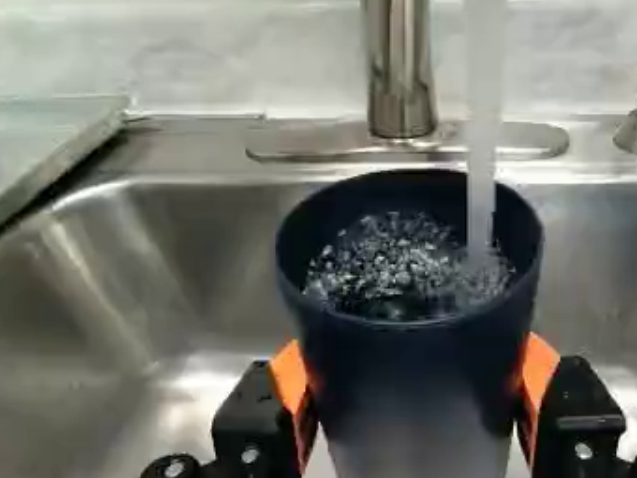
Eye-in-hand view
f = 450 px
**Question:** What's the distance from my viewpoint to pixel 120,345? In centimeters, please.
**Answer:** 43 centimetres, roughly.

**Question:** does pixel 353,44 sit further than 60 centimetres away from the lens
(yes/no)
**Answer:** no

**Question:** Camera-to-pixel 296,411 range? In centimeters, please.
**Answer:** Roughly 14 centimetres from the viewpoint.

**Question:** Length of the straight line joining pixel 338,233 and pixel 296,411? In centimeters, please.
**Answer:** Roughly 6 centimetres.

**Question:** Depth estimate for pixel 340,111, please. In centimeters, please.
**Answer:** I'd estimate 44 centimetres.

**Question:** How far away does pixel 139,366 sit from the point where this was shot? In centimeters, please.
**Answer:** The depth is 44 centimetres.

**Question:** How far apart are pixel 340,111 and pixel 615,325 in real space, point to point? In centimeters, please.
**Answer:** Roughly 32 centimetres.

